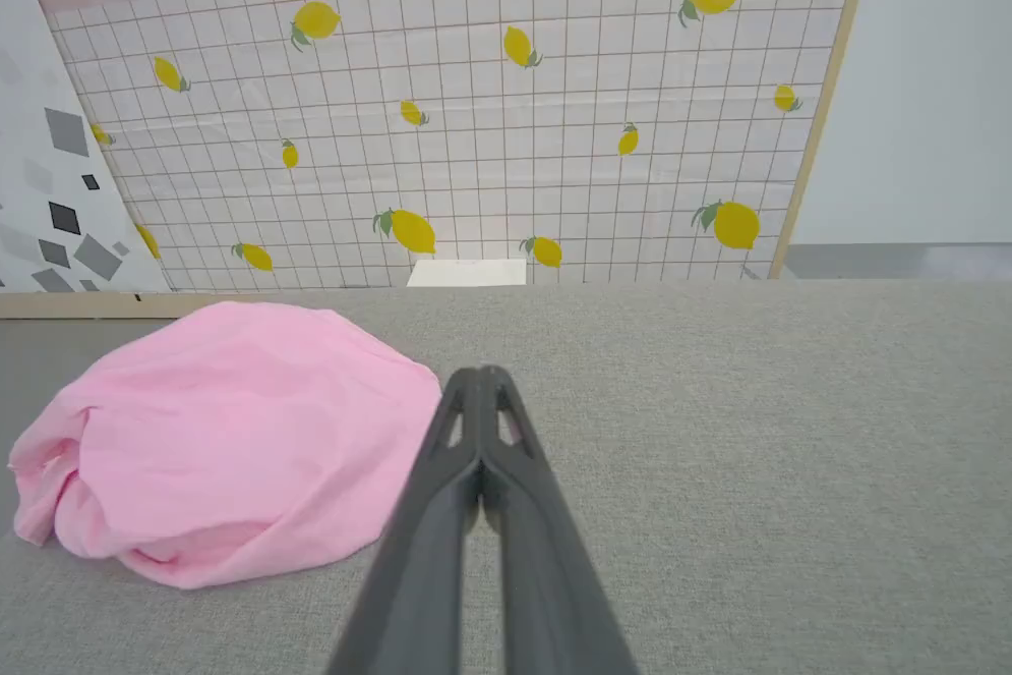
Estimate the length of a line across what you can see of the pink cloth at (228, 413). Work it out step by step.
Physical size ~ 16.7 cm
Endpoints: (174, 586), (263, 303)
Size in pixels = sqrt((263 - 174)**2 + (586 - 303)**2) = 297 px
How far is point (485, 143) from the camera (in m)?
0.85
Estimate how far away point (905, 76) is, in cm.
83.7
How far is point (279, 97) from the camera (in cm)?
84.2
